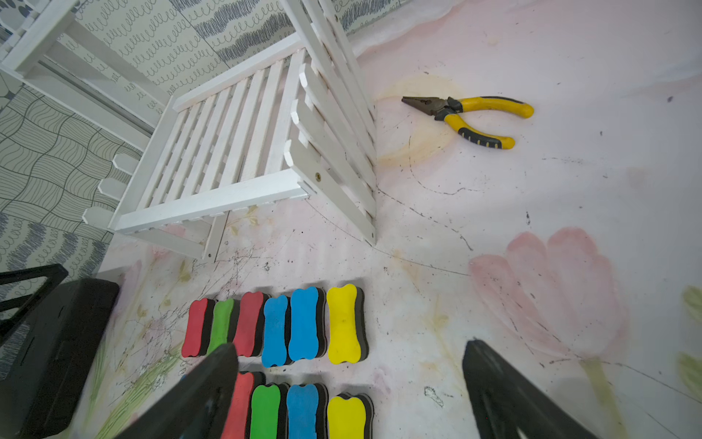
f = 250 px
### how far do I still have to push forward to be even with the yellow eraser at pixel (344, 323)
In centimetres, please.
11.8 cm

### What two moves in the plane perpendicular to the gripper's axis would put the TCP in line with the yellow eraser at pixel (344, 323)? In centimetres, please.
left 0.5 cm, down 11.9 cm

